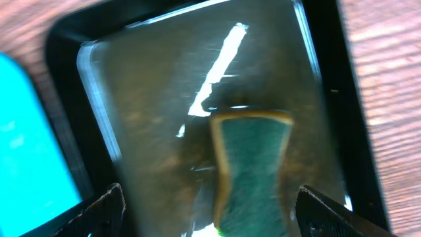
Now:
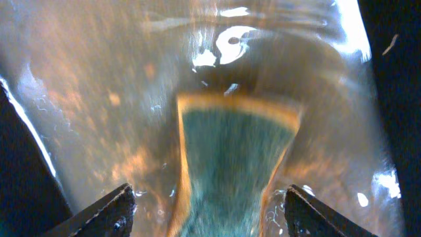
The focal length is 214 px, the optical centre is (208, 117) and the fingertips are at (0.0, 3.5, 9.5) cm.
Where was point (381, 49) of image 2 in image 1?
[328, 87]
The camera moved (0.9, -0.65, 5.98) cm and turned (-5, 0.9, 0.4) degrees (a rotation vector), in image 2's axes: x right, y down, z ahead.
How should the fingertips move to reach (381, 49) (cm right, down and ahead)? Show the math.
Match in image 1: (328, 87)
Lens distortion: small
With the camera's turn undone = (328, 87) rotated by (5, -0.9, -0.4) degrees = (325, 67)
Parallax in x = 325 − 381 = -56 px
Pixels from centre = 325 − 208 = 117 px
Depth = (focal length × move right − pixels from centre × move ahead) ÷ parallax = (214 × 0.9 − 117 × 5.98) ÷ (-56) = (192.6 − 699.66) ÷ (-56) = -507.06 ÷ (-56) = 9.1 cm
Right of the camera = (x − centre x) × depth ÷ focal length = (381 − 208) × 9.1 ÷ 214 = 7.4 cm
Down from the camera = (y − centre y) × depth ÷ focal length = (49 − 117) × 9.1 ÷ 214 = -2.9 cm
From the fingertips = (right, down, depth) − fingertips = (7.4, -2.9, 9.1) − (0.0, 3.5, 9.5) = (7.4, -6.4, -0.4) cm
If I closed now, would that point be between the fingertips? no
